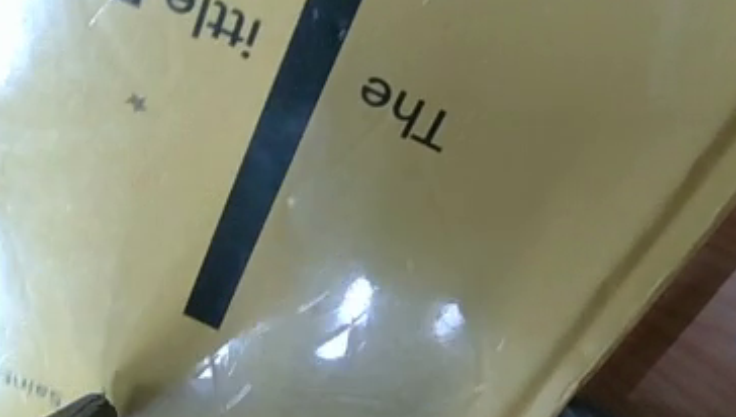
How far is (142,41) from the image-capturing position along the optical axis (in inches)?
4.72

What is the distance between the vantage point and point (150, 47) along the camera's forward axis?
0.394 feet

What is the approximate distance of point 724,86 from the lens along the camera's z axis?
0.365 ft

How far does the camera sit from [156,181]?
128 mm

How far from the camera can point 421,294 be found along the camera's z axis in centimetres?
13.0

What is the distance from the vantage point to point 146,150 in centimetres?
12.6

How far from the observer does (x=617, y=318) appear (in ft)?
0.414

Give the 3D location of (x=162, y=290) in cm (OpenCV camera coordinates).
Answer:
(-3.2, 1.3, 13.6)

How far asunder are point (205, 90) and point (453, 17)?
3.5cm

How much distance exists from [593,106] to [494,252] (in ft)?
0.081

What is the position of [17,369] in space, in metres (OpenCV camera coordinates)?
(-0.060, 0.028, 0.147)

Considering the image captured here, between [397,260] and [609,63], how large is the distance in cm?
4.0

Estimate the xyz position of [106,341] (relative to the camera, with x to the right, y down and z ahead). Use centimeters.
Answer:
(-4.3, 2.2, 14.2)

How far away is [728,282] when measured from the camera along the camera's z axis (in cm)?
12.3

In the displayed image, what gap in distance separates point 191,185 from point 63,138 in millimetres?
20

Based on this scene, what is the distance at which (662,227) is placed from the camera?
0.393 ft

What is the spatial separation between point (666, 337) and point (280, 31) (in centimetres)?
7.3
